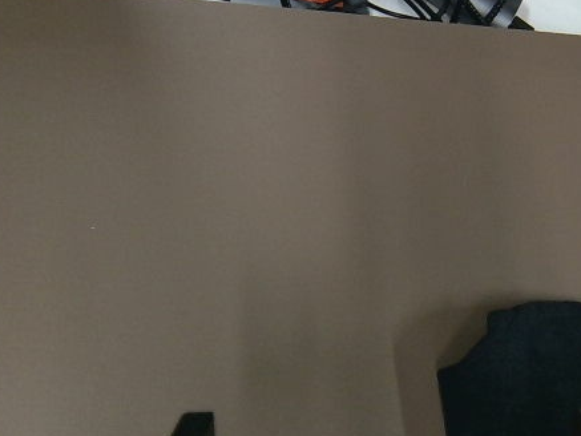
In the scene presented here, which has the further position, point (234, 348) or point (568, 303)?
point (568, 303)

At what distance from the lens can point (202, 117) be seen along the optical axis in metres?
0.327

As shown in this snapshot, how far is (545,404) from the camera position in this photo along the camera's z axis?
297mm

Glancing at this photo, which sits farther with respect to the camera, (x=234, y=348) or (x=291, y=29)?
(x=291, y=29)

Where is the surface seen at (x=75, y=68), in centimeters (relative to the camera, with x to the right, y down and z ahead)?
(-11.0, -7.7, 32.6)

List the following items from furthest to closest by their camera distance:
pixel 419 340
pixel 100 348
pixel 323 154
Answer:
pixel 323 154 → pixel 419 340 → pixel 100 348

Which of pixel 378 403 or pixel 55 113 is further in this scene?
pixel 55 113

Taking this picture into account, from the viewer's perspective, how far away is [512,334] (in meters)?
0.306

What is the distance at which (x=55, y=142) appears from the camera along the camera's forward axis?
0.312 meters

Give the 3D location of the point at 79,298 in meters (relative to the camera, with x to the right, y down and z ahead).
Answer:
(-0.095, 0.036, 0.290)

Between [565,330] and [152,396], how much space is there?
8.10 inches

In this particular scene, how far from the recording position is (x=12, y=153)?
0.308 m

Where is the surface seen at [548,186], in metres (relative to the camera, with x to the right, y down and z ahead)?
(0.148, -0.018, 0.345)

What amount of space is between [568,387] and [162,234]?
214 millimetres

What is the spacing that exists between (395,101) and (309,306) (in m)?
0.128

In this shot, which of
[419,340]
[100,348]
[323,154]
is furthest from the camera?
[323,154]

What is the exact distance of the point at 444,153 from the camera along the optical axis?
0.342 metres

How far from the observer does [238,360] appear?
0.949ft

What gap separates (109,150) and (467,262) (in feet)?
0.630

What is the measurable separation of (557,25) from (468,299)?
27.3cm

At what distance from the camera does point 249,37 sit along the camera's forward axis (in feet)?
1.134

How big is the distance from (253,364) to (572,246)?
0.615 ft

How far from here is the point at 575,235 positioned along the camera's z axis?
1.108 feet
